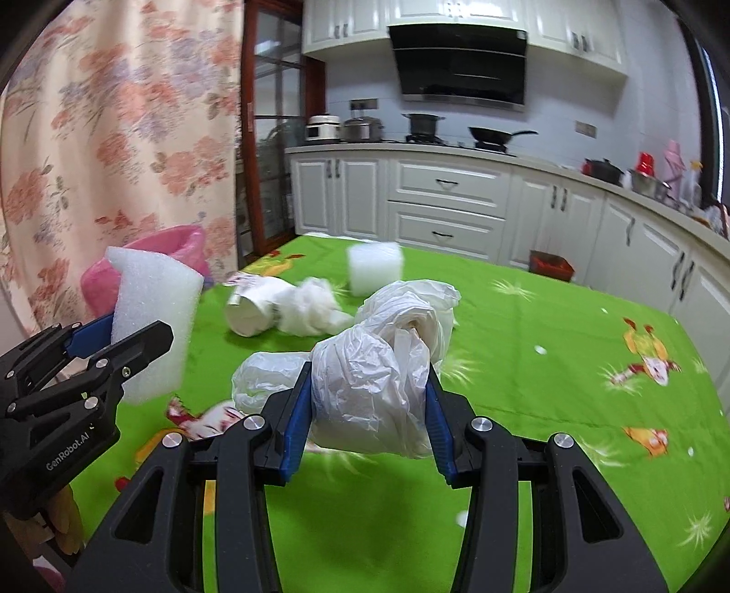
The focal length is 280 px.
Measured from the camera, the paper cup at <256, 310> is 10.6 in away.
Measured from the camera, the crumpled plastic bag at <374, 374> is 3.8 in away.
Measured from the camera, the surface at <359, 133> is 68.7 in away.
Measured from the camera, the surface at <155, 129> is 16.1 in away.
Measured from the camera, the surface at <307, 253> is 19.0 in away.
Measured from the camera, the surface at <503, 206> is 55.3 in away.
